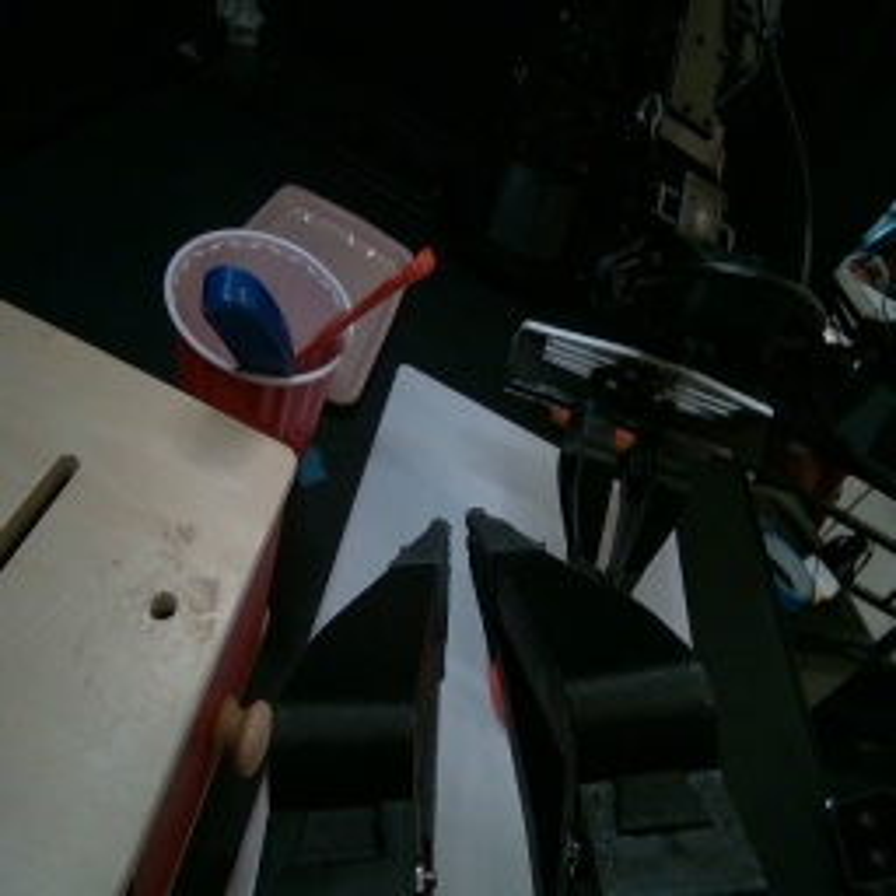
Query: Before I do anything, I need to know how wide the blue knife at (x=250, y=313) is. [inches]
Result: Something like 1.0 in.
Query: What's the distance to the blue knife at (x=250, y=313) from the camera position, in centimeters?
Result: 21.4 cm from the camera.
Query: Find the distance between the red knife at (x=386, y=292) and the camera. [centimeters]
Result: I'd say 24.6 cm.
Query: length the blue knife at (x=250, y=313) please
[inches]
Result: I'd put the blue knife at (x=250, y=313) at 2.1 in.
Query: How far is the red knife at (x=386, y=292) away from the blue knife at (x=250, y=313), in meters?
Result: ~0.061 m
